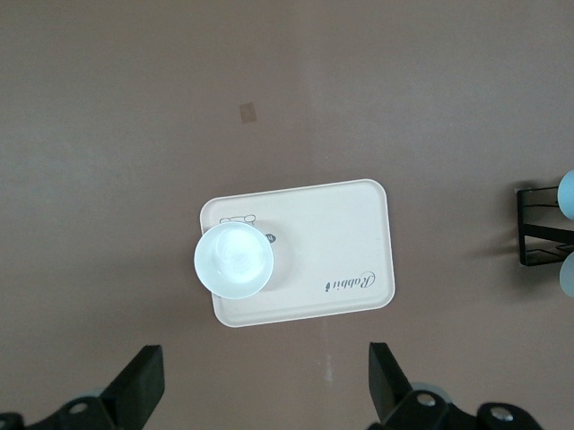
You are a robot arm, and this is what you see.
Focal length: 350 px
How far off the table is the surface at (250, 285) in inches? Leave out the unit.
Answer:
1.3
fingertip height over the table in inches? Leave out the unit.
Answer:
16.3
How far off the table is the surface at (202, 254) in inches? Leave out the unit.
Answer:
1.8
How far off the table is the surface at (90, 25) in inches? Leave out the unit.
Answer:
0.0
